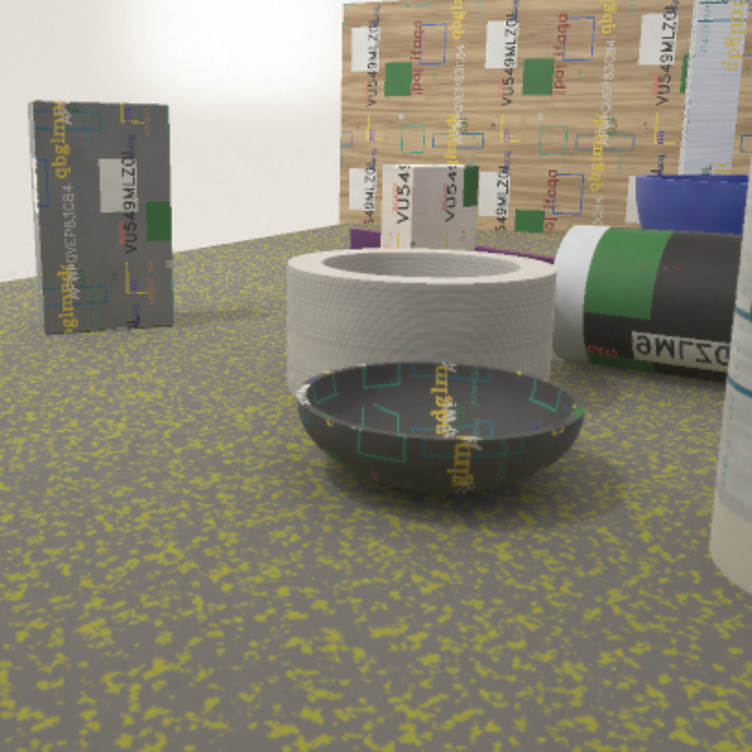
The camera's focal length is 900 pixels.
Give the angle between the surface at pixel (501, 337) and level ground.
90°
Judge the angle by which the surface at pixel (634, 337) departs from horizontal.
68°
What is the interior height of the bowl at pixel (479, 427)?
2.0 cm
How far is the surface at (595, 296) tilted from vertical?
8°
